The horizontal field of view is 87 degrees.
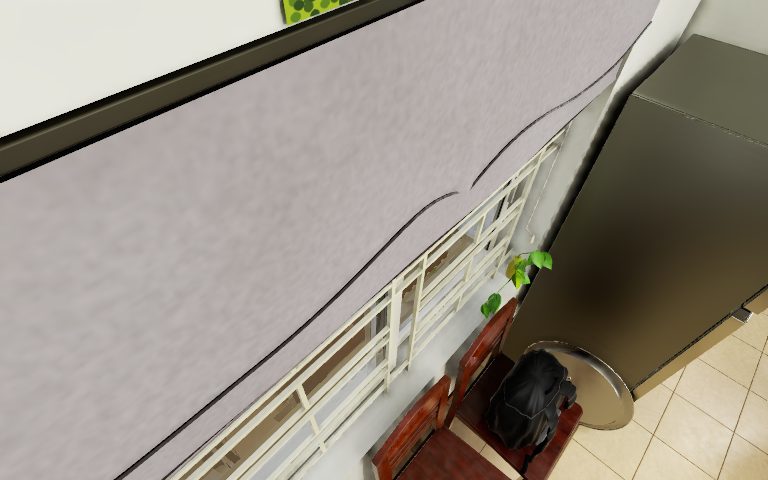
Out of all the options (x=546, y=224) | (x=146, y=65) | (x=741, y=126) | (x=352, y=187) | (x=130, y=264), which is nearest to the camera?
(x=146, y=65)

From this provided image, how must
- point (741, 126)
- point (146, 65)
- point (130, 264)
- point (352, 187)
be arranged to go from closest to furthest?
point (146, 65), point (130, 264), point (352, 187), point (741, 126)

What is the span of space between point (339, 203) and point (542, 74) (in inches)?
16.45

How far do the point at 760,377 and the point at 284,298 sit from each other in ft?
9.761

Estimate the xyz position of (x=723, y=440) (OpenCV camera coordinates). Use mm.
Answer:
(1721, 1017, 2072)

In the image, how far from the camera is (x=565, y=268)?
1.637 meters

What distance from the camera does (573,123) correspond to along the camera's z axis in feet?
4.072

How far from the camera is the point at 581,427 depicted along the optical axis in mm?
2103

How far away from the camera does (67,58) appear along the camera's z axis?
19.6 centimetres

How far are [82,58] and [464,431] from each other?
7.327 feet

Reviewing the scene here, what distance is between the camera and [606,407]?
1.873 m

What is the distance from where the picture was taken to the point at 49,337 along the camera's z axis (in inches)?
10.12

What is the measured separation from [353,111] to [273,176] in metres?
0.092

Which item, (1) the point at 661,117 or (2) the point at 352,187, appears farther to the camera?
(1) the point at 661,117

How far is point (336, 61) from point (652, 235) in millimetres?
1339

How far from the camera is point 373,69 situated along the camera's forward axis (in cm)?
34.6

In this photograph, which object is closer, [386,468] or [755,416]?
[386,468]

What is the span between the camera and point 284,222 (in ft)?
1.186

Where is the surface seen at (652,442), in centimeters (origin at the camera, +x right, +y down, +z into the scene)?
(135.4, 102.1, 206.1)

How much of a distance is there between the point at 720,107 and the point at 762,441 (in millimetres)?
1979

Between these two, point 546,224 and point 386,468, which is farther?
point 546,224

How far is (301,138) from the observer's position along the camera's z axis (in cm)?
32.5

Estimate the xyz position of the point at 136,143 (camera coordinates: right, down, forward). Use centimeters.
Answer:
(-14.1, -5.5, 23.3)
